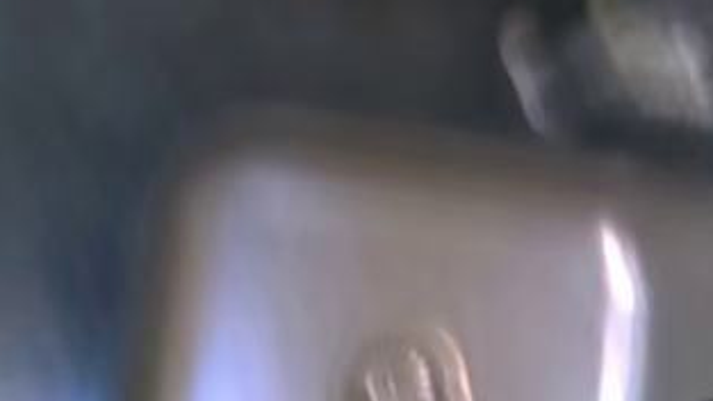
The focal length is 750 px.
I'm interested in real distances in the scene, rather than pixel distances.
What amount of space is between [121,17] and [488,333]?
0.279 metres

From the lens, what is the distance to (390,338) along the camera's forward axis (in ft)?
1.427

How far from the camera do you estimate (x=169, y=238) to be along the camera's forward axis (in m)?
0.410

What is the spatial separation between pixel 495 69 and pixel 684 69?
130mm

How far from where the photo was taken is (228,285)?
41.6 cm

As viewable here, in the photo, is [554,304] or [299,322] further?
[554,304]

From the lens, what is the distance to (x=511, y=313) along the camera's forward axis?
0.453m

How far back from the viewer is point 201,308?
411 mm

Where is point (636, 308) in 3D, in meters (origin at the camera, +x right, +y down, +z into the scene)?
(0.172, 0.066, 0.472)

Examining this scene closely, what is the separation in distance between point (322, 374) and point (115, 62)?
8.22 inches

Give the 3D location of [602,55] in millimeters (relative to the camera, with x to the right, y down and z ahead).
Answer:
(154, -91, 470)

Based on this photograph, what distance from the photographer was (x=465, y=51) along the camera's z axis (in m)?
0.450

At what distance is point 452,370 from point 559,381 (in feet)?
0.223

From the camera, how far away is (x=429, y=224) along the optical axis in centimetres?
44.6

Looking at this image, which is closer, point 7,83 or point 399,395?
point 7,83

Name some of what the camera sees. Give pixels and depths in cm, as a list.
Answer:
- sink (279,340): 42.0 cm

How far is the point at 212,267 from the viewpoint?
1.358 feet

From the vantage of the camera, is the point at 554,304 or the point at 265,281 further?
the point at 554,304
